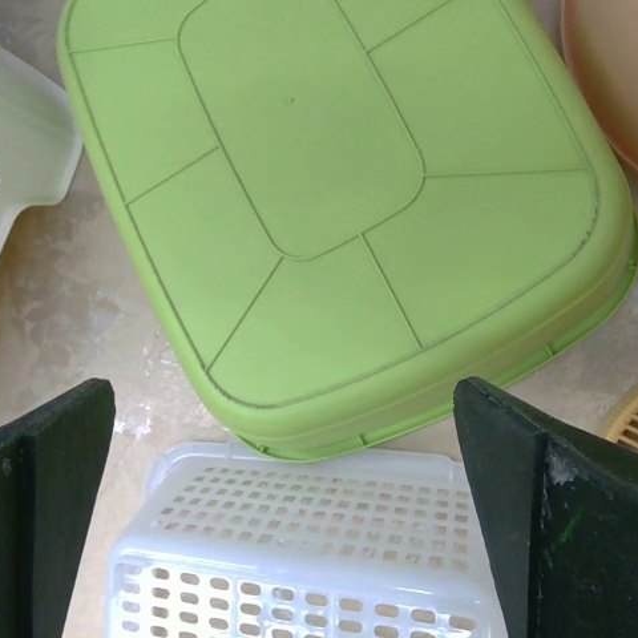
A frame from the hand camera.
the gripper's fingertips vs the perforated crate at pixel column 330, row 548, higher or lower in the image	higher
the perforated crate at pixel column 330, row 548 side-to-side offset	right by 2 cm
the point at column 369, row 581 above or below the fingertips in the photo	below
